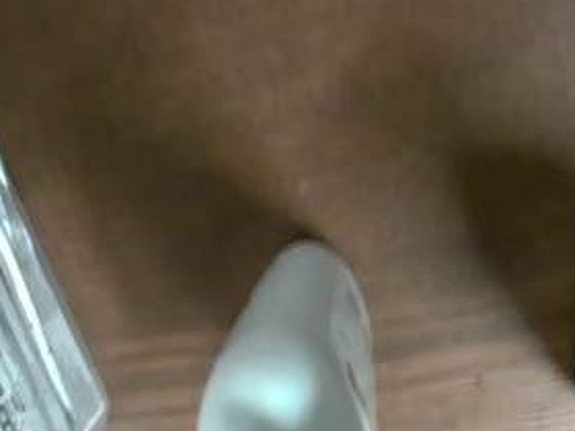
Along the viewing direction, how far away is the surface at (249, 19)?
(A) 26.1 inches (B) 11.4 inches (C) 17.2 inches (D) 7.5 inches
D
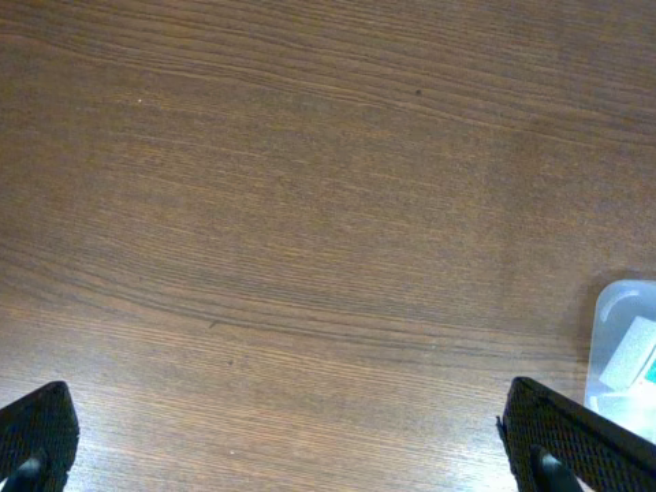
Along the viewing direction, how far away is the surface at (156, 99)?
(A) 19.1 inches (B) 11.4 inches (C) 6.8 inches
B
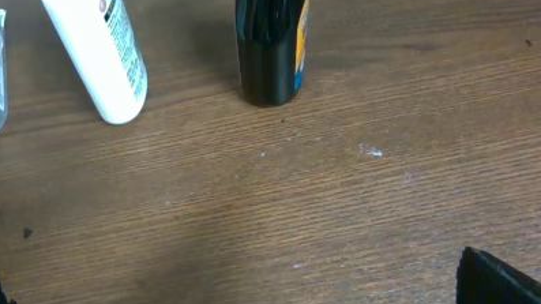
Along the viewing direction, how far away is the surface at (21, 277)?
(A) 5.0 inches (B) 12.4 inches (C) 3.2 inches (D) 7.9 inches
D
